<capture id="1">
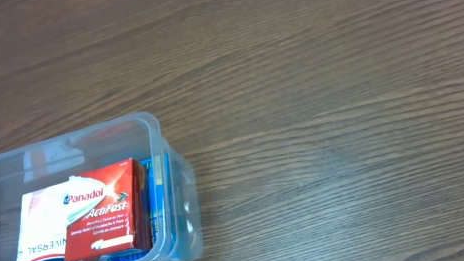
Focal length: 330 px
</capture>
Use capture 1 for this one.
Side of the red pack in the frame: left.
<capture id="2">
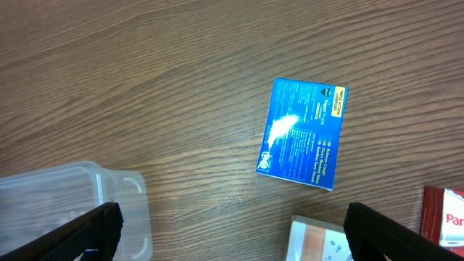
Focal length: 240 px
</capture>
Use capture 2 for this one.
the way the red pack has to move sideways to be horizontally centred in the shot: left.
